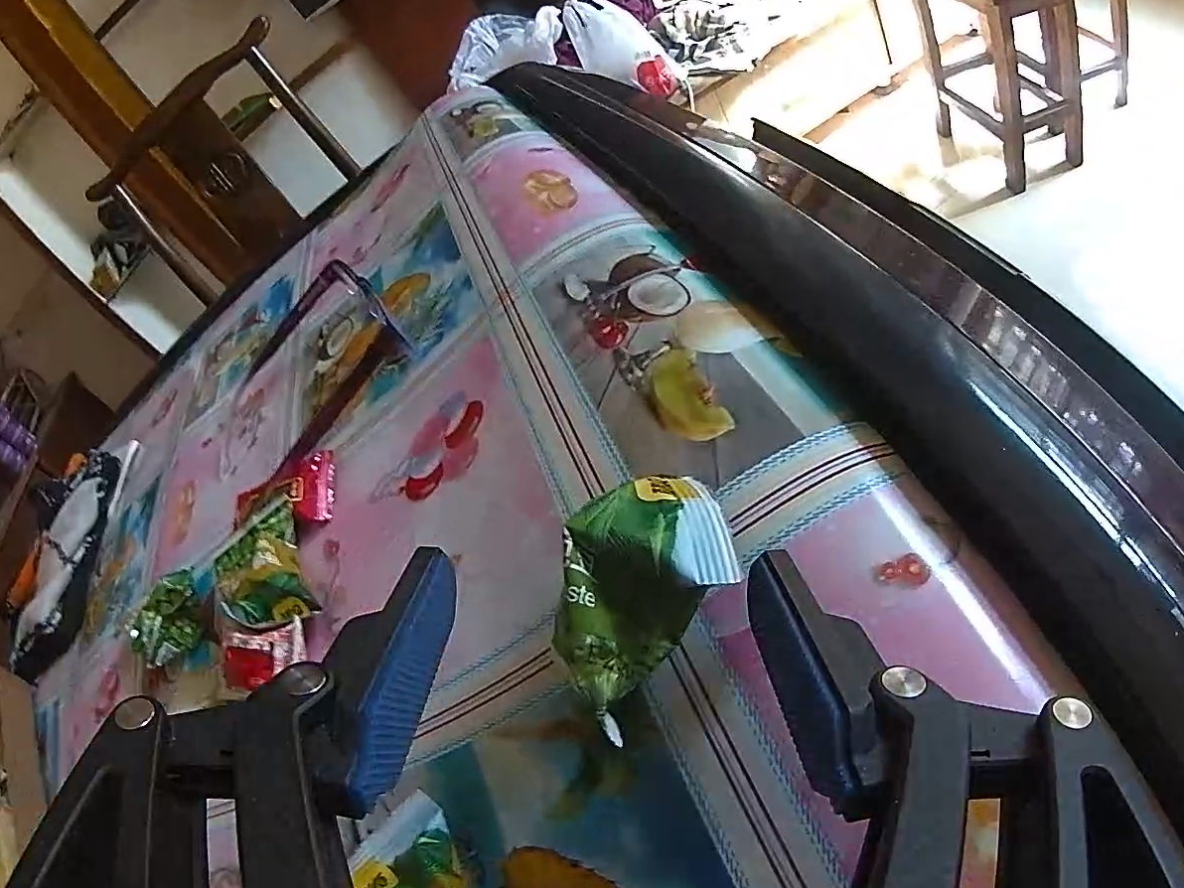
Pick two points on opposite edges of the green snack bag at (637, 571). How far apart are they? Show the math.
Physical size ≈ 4.7 cm
Endpoints: (568, 668), (701, 483)
Size in the image = √((701 − 568)² + (668 − 483)²) = 228 px
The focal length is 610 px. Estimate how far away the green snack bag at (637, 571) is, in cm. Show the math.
Depth = focal length × physical size ÷ size in the image = 610 × 4.7 ÷ 228 = 12.6 cm
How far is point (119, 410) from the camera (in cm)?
55.8
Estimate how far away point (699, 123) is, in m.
0.306
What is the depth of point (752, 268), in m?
0.203
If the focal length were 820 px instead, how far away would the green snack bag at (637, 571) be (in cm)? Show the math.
Depth = focal length × physical size ÷ size in the image = 820 × 4.7 ÷ 228 = 16.9 cm
